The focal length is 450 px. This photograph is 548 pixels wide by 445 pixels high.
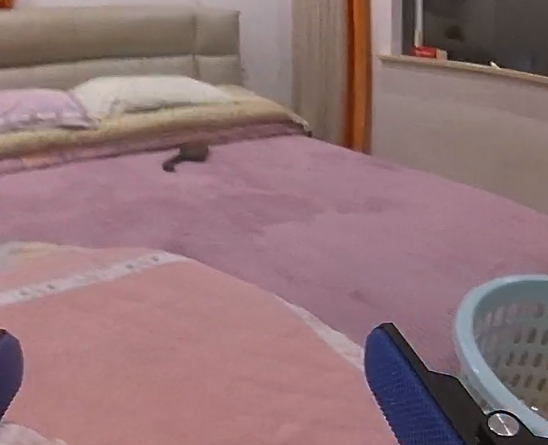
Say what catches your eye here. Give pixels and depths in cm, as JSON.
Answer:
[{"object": "pink folded blanket", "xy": [121, 385], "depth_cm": 23.6}]

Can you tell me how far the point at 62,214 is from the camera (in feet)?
3.193

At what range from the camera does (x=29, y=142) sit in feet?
4.398

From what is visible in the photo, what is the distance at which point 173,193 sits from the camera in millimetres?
1151

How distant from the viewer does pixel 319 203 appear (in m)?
1.133

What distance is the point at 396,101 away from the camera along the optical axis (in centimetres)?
226.8

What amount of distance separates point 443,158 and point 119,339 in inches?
82.54

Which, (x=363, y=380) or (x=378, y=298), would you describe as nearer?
(x=363, y=380)

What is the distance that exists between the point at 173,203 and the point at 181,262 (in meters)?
0.739

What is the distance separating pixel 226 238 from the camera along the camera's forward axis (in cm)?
89.8

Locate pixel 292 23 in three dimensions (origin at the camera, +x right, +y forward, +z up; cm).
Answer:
(15.3, 267.4, 125.9)

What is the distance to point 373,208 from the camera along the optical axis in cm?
111.0

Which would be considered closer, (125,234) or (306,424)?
(306,424)

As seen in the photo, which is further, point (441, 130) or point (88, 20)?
point (441, 130)

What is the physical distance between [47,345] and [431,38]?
2.353 m

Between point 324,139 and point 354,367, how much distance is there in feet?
7.869

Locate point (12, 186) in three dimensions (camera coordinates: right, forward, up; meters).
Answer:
(-0.758, 1.157, 0.105)

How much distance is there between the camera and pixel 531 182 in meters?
1.743
